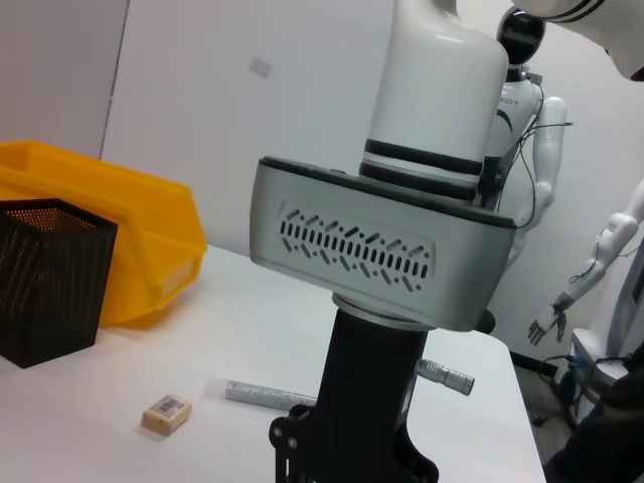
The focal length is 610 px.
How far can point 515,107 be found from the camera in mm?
2278

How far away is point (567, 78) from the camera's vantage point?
261.4 centimetres

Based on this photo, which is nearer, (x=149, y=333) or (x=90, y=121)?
(x=149, y=333)

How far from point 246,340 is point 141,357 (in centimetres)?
11.7

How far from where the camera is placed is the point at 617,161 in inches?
105.10

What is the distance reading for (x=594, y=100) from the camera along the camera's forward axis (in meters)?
2.62

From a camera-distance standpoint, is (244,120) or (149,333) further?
(244,120)

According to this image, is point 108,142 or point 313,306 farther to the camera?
point 108,142

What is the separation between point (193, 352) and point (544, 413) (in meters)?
2.44

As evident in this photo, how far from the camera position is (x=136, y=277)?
54.1cm

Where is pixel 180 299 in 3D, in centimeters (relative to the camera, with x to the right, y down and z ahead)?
(-14.7, 6.1, 67.1)

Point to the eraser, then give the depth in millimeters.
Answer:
(168, 413), 435 millimeters

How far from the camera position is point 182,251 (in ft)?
2.15

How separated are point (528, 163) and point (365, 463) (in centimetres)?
248.5

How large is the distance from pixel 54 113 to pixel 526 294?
2504 millimetres

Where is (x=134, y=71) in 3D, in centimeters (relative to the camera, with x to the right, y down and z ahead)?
(-25.9, -24.7, 88.7)

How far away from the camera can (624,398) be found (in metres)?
1.39

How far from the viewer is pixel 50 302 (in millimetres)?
463
